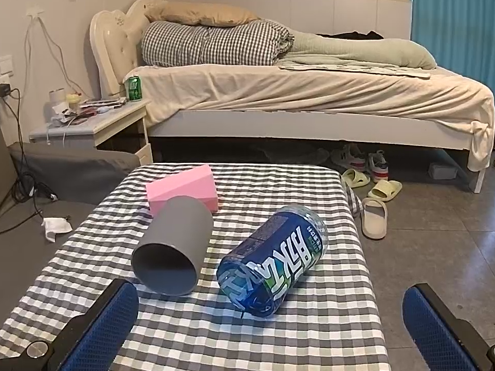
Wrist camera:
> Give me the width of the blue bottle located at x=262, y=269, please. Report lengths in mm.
58
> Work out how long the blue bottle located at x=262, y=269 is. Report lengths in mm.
122
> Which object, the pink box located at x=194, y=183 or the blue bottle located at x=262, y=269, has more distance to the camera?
pink box
